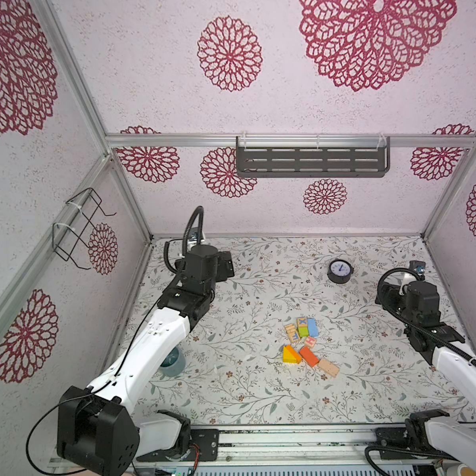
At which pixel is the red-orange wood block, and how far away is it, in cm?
(306, 354), 91.4 cm
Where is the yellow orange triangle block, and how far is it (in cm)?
(289, 356), 88.5 cm
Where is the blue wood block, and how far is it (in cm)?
(313, 330), 95.5 cm
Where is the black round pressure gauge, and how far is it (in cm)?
(339, 271), 108.6 cm
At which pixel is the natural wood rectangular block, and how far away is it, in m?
(325, 365), 0.886 m
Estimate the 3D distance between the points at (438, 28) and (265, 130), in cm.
51.1
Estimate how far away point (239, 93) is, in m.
0.852
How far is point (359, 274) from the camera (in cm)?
111.6
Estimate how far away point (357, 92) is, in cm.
85.8
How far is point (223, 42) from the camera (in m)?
0.761
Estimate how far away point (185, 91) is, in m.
0.847
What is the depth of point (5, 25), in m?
0.614
